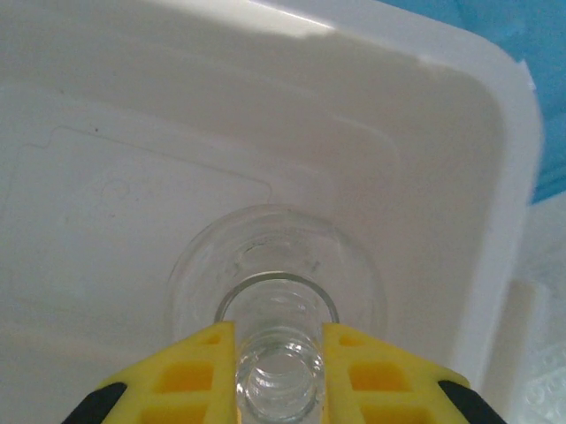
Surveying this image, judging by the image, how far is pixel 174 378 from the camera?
68 mm

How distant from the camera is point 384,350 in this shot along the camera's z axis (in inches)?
2.90

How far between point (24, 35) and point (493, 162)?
0.29 meters

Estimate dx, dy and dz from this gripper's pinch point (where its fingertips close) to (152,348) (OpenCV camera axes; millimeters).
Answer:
(-98, 70, 175)

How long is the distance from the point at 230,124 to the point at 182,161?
0.05 m

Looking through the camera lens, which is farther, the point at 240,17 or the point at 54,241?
the point at 54,241

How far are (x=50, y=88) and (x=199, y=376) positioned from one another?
27.3 centimetres

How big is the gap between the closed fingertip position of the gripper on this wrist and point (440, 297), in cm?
6.8

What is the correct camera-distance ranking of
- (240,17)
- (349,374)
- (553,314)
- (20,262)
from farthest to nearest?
(553,314) → (20,262) → (240,17) → (349,374)

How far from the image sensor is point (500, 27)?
0.28 m

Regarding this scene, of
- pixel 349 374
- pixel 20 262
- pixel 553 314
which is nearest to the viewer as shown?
pixel 349 374

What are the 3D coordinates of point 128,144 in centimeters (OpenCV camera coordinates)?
(-11.5, -5.3, 26.6)

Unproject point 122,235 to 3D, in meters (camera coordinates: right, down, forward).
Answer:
(-0.120, 0.017, 0.266)

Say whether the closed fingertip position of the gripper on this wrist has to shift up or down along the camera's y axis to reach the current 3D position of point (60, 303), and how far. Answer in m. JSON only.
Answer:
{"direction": "down", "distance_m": 0.034}

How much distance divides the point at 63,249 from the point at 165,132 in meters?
0.12

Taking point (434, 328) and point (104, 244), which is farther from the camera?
point (104, 244)

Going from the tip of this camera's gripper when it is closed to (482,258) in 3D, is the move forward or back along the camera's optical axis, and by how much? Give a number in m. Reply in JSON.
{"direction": "forward", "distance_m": 0.018}

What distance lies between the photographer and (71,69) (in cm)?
24.2

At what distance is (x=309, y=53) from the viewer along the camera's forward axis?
116 mm

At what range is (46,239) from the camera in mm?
262

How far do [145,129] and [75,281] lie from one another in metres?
0.13

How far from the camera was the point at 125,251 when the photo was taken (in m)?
0.27

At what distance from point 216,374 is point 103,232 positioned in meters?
0.23

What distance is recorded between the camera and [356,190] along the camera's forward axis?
0.917ft

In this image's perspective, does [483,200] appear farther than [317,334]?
Yes

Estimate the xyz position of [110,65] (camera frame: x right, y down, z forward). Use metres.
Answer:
(-0.117, -0.103, 0.240)

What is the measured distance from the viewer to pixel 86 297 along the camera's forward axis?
26.4cm
